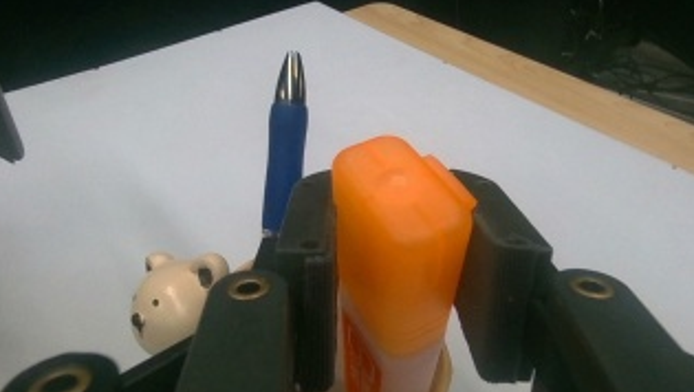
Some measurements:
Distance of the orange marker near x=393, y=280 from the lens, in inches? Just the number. 3.0
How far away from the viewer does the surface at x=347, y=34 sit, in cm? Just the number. 48.0
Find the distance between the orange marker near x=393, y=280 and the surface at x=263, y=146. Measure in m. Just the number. 0.274
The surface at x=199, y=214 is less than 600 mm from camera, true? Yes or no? Yes
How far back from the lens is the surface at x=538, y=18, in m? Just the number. 1.429
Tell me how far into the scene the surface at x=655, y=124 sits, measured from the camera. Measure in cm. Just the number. 38.6
